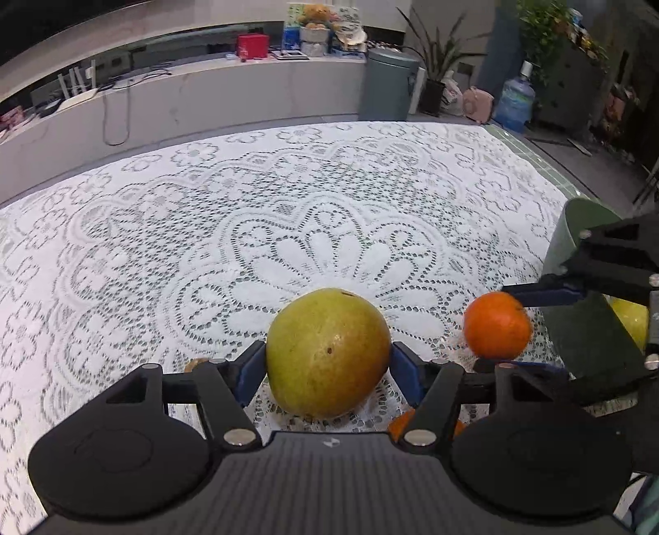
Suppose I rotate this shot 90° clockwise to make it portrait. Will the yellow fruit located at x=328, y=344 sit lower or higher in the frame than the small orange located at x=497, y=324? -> higher
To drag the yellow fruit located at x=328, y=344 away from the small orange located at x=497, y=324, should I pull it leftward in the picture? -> yes
